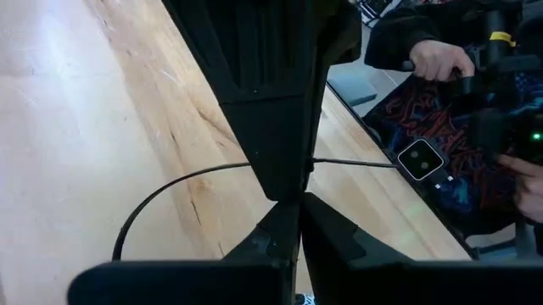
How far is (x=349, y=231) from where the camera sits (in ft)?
0.233

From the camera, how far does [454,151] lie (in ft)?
2.038

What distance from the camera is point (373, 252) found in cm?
6.0

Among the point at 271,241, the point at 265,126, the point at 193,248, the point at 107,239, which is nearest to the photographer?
the point at 271,241

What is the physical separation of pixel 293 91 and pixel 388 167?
1.067ft

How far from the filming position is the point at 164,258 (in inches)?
6.22

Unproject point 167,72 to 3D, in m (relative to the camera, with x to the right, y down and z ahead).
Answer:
(-0.101, -0.079, 0.261)

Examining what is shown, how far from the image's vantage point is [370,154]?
36.9 centimetres

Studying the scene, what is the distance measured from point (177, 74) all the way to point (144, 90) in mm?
45

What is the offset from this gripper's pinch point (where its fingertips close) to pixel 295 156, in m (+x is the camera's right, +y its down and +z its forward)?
(-0.003, -0.019, -0.014)

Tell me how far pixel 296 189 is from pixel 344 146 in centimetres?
26.3

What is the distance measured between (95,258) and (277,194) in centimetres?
10.9

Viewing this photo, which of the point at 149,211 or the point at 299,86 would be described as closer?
the point at 299,86

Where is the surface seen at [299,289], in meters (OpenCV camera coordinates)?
(0.018, 0.093, 0.190)

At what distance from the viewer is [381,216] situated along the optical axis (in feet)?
0.968

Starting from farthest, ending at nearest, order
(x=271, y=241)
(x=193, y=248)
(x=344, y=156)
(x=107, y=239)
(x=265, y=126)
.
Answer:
(x=344, y=156)
(x=193, y=248)
(x=107, y=239)
(x=265, y=126)
(x=271, y=241)

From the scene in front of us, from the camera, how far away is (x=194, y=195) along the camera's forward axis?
19.4 centimetres

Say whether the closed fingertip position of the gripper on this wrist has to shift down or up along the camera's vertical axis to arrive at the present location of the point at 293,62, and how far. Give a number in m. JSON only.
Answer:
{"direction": "up", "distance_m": 0.047}

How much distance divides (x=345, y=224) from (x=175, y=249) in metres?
0.125

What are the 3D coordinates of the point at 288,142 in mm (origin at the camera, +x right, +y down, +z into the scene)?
(5, -4, 93)

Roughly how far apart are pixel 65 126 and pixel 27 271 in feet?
0.300

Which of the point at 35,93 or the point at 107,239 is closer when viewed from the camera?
the point at 107,239

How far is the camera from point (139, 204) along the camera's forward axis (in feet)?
0.558

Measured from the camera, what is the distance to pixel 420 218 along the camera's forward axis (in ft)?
1.089

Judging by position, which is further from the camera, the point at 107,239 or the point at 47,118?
the point at 47,118

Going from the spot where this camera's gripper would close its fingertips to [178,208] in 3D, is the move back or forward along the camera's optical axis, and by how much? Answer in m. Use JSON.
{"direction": "forward", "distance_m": 0.072}

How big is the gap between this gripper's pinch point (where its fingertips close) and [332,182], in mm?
186
